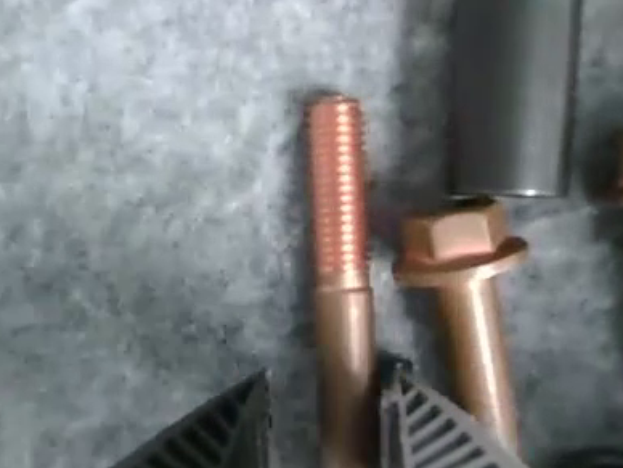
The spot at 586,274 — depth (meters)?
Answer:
0.120 meters
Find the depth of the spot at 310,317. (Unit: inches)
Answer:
4.8 inches
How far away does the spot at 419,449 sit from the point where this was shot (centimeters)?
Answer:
9.4 centimeters
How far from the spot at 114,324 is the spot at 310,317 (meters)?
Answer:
0.033 meters
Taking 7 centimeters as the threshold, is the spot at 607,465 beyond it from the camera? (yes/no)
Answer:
yes
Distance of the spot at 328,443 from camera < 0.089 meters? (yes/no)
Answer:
no
